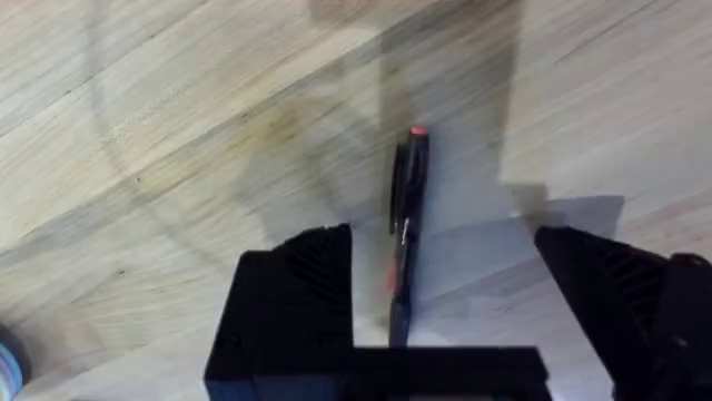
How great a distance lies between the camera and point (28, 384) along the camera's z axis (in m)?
0.270

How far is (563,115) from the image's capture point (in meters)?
0.182

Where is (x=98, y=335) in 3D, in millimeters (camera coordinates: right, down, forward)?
(-156, 81, 249)

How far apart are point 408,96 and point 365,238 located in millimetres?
75

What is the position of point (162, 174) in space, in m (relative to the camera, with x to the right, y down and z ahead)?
(-0.095, -0.015, 0.202)

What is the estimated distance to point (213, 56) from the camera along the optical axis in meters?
0.177

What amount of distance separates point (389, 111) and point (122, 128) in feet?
0.416

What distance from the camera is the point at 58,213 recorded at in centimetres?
21.4

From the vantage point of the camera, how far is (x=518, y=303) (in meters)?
0.225

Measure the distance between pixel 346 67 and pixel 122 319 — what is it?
0.647 ft

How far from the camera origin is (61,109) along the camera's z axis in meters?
0.190

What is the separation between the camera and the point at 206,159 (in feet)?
0.649

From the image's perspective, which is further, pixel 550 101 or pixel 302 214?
pixel 302 214

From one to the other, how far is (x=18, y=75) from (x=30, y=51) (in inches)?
0.54

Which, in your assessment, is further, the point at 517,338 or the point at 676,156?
the point at 517,338

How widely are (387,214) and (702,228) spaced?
15.7 cm

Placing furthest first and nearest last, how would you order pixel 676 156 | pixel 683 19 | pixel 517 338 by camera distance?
pixel 517 338 → pixel 676 156 → pixel 683 19

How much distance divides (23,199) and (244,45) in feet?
0.479

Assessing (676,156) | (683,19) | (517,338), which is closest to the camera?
(683,19)

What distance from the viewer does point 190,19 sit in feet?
0.563

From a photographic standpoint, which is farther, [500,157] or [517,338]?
[517,338]

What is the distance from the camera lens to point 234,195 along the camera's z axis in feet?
0.672

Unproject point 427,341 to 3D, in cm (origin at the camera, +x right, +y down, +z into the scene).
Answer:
(4.4, 8.1, 23.9)
